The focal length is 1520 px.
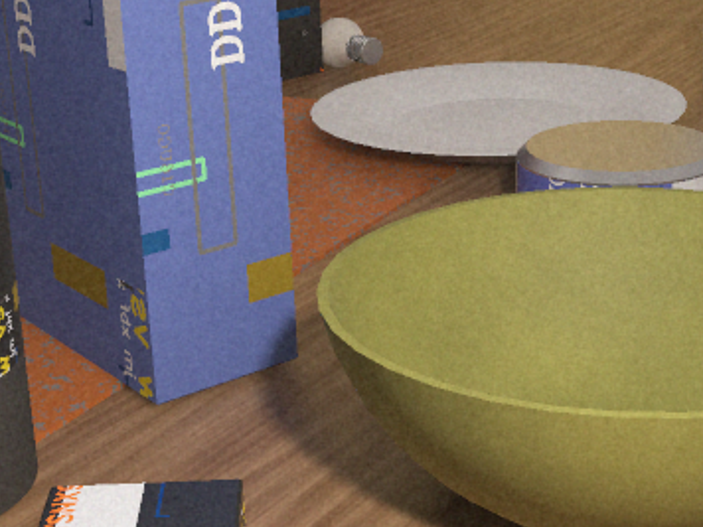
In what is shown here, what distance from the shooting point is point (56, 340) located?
1.797 ft

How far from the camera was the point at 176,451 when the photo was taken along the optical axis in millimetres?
467

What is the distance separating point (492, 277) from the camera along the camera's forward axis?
492 mm

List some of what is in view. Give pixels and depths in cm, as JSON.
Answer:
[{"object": "box", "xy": [131, 36], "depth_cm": 45.1}, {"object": "bulb", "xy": [348, 44], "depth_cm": 92.2}]

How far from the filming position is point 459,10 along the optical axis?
3.623 ft

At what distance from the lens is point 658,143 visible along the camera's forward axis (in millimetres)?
634

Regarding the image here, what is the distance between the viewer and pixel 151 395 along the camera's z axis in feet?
1.620

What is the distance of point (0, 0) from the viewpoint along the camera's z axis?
0.515m
